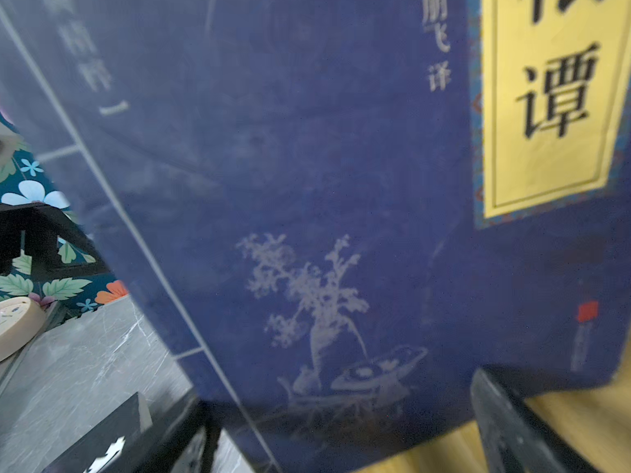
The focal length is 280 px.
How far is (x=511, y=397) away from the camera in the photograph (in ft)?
0.243

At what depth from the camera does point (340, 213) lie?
63 millimetres

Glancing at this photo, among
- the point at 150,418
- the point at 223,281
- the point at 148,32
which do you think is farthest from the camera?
the point at 150,418

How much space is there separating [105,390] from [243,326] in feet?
1.605

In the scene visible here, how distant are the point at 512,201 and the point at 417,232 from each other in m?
0.025

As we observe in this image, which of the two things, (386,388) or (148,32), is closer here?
(148,32)

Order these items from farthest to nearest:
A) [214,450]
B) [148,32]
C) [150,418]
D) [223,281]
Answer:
1. [150,418]
2. [214,450]
3. [223,281]
4. [148,32]

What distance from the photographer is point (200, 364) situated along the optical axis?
0.244 ft

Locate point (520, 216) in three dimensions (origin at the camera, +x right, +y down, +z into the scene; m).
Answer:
(0.051, -0.005, 0.064)

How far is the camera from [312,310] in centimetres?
7.3

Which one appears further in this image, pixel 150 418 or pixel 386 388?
pixel 150 418

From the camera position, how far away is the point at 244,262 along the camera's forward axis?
68 mm

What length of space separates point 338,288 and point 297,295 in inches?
0.42

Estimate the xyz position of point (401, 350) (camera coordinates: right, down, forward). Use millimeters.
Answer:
(25, 31, 79)

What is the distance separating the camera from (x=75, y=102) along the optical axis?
0.051m

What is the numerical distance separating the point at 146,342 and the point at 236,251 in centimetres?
50.5

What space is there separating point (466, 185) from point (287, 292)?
50 mm

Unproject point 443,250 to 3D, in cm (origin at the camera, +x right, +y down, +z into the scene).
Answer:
(3.2, 0.3, 6.6)

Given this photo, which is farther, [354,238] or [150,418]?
[150,418]

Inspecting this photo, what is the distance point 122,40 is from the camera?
47mm

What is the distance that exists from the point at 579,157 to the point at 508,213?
2.2 centimetres

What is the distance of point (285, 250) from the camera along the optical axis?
67mm

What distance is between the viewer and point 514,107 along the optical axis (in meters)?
0.057
